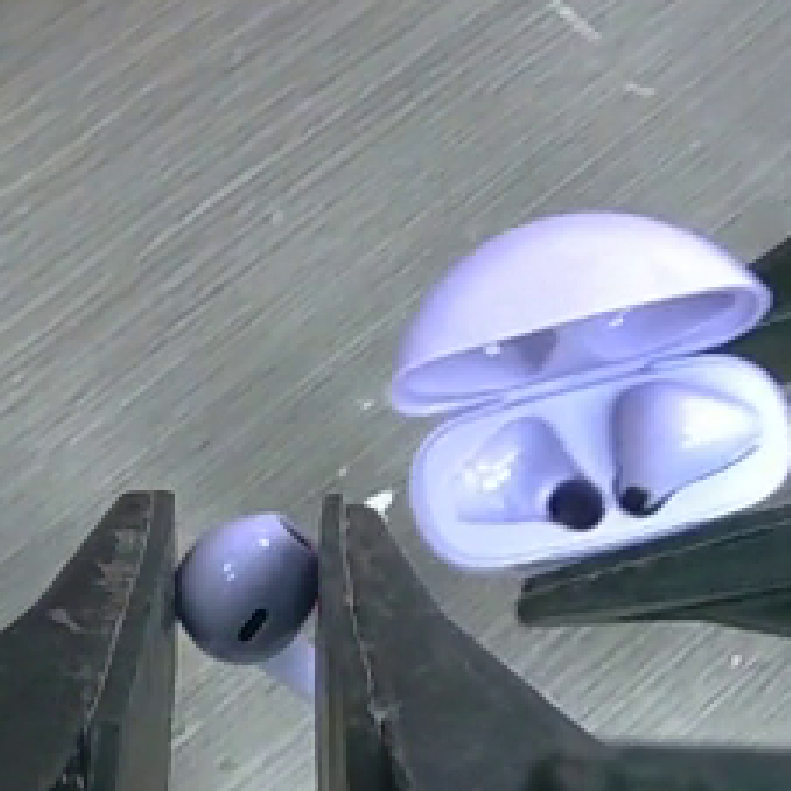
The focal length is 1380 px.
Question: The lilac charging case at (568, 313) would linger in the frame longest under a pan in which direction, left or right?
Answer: Right

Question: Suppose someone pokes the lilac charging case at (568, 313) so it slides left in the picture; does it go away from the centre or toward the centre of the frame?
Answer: Toward the centre

